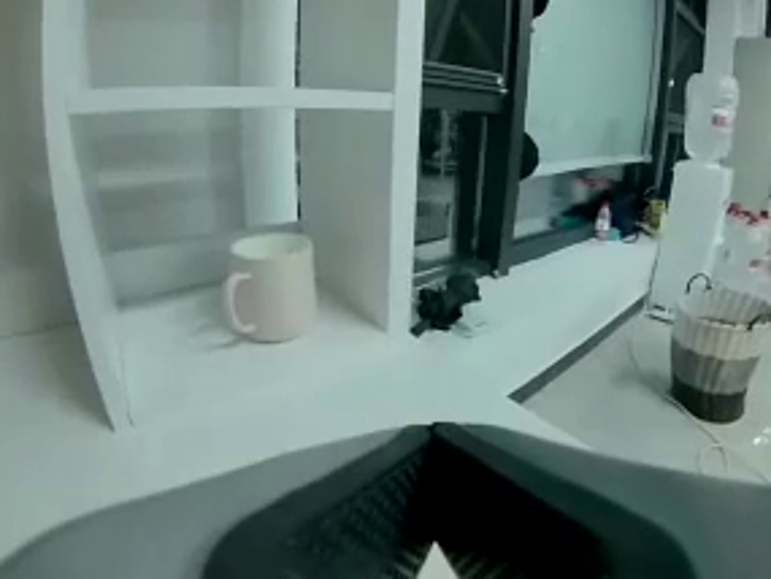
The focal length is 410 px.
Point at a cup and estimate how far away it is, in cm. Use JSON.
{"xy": [271, 282], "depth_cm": 37.3}
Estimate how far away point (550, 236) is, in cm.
189.9
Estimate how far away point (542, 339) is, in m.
1.375
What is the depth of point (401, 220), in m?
0.399
